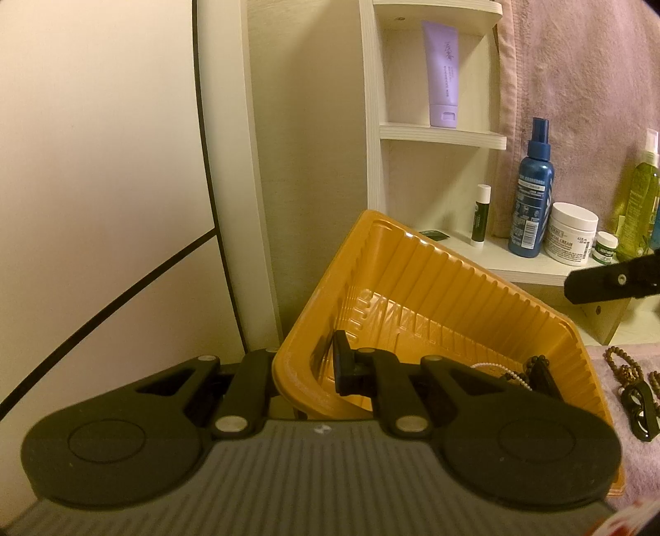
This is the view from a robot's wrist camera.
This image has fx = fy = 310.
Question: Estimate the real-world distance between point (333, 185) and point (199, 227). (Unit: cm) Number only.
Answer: 18.2

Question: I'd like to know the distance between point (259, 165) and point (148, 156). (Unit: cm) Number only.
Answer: 14.7

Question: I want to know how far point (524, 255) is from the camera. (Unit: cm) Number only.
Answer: 29.3

